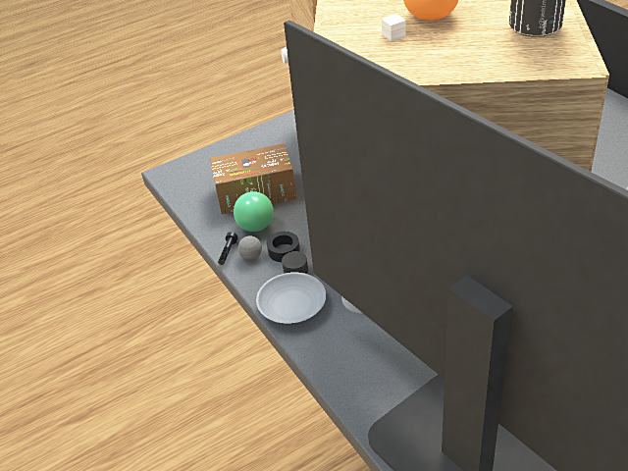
Q1. Where along the depth axis is point (627,211), counting from the camera? Report lengths in cm. A rough figure will do.
A1. About 54 centimeters from the camera.

Q2. Which is at a greater distance from the camera, the bolt at (229,243) or the block at (393,27)?
A2. The farther one is the bolt.

Q3. Would the ball at (253,211) be more than 200 centimeters from the camera in this shot? Yes or no?
A3. no

Q4. Based on this photo, what's the distance between the ball at (253,211) and point (627,211)? Report lengths in cm. A rough figure will do.
A4. About 72 centimeters apart.

Q5. From the camera, how far is point (101,251)? Report lengths in cm. A rough figure will do.
A5. The depth is 266 centimeters.

Q6. Please tell me the depth of point (389,230) as seen from the camera. Report lengths in cm. A rough figure will do.
A6. The camera is 81 centimeters from point (389,230).

